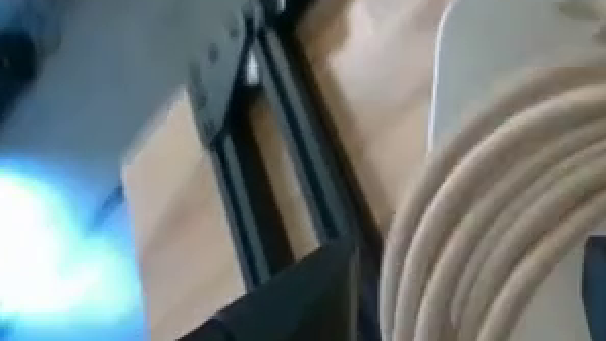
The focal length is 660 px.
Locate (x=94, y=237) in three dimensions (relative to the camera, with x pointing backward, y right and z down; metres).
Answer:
(-2.455, -0.715, 0.233)

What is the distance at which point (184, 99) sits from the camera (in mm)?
462

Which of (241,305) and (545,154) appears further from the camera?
(545,154)

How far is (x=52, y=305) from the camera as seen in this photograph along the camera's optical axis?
8.393 ft

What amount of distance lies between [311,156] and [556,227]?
203 mm

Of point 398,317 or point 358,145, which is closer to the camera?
point 398,317

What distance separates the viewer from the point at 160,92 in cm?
236.1

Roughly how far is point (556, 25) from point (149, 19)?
249.5 centimetres

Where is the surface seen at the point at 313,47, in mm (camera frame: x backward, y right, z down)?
(-375, 7, -69)

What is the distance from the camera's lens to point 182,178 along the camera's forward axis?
446 mm

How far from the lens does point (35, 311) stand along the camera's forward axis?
2639 mm

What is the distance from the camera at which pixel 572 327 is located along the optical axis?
0.564ft

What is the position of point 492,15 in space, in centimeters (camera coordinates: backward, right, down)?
(-18.6, 5.6, -4.6)

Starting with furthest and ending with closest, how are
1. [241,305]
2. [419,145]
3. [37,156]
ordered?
[37,156] → [419,145] → [241,305]

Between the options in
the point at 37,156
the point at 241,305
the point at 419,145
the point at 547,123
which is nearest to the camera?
the point at 241,305

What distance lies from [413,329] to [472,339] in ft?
0.049

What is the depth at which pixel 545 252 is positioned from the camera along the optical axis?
0.490ft

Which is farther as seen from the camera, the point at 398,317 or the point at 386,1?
the point at 386,1

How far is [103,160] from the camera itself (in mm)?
2542

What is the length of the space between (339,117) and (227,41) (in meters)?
0.097

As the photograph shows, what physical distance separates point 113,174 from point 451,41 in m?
2.376

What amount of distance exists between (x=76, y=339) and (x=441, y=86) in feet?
7.848

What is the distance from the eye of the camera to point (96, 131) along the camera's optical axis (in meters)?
2.635
